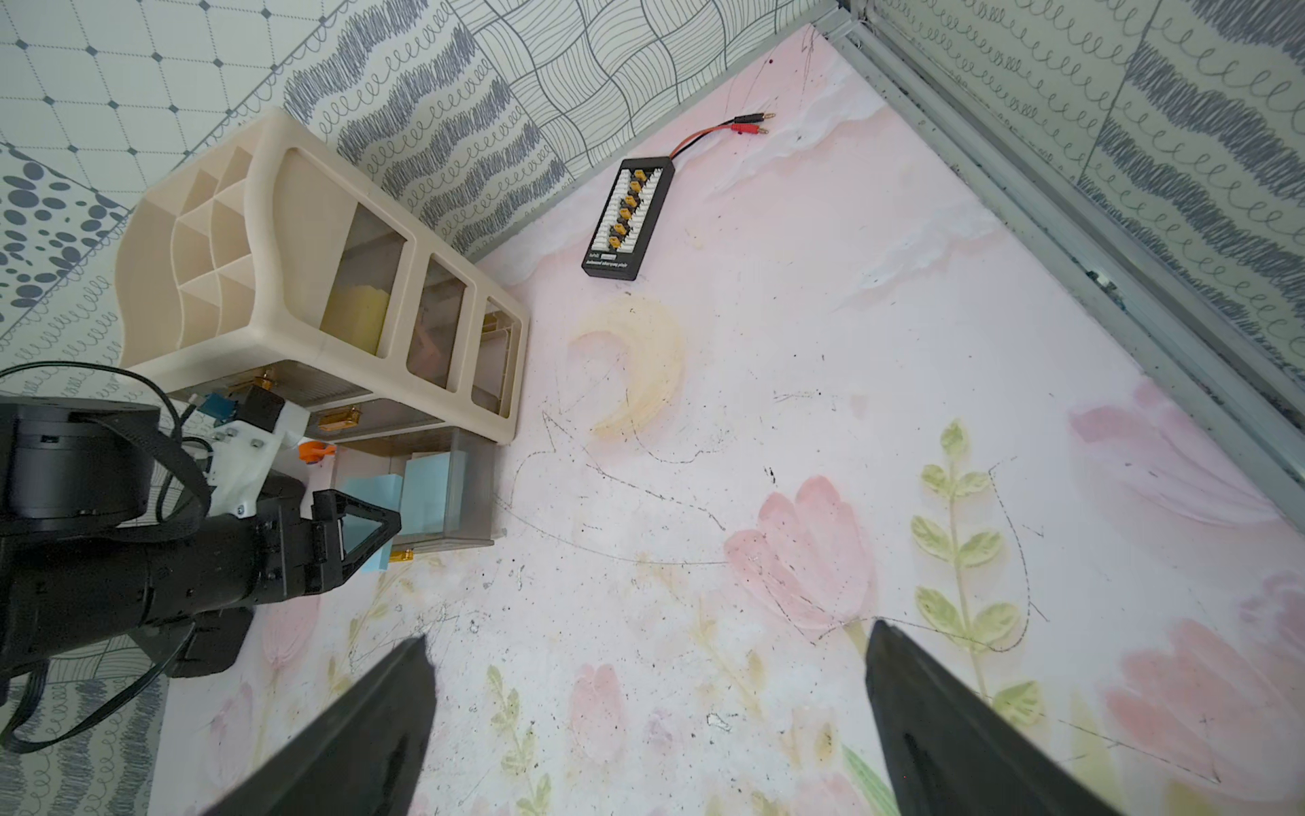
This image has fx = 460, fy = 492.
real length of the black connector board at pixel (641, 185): 147 millimeters
